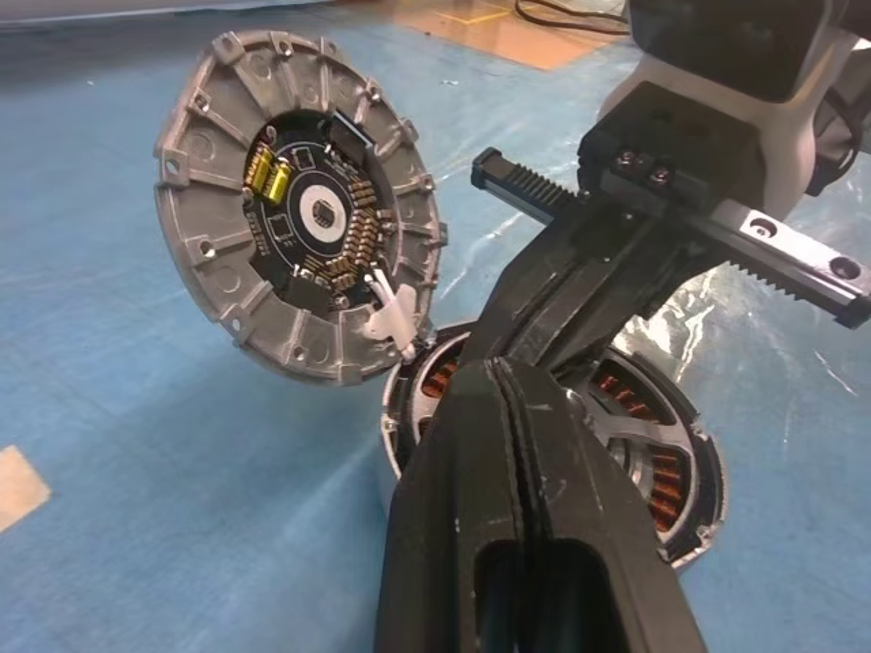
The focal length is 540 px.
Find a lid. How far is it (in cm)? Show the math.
Pixel: (304, 231)
Edge pixels: (237, 32), (359, 382)
Apparent span = sqrt((359 - 237)**2 + (382 - 32)**2) = 371 px
Actual span ~ 8.6 cm
Depth = focal length * actual span / apparent span = 540 * 8.6 / 371 = 12.5 cm
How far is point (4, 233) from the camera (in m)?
0.228
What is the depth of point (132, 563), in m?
0.134
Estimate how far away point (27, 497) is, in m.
0.144
